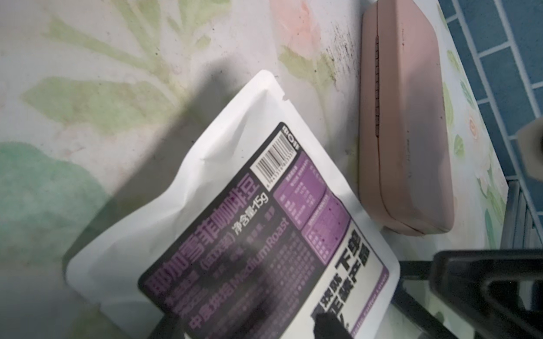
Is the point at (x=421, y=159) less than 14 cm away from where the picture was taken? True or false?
false
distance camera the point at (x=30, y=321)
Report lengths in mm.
The camera is 73 mm from the point at (x=30, y=321).
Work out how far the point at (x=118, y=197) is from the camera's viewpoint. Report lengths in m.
It's 0.091 m away.
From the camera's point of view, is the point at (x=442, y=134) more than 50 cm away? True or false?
false
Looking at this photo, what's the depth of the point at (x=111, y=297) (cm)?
It's about 8.6 cm away.
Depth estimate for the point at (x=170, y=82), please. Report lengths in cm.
Roughly 11.0 cm from the viewpoint.
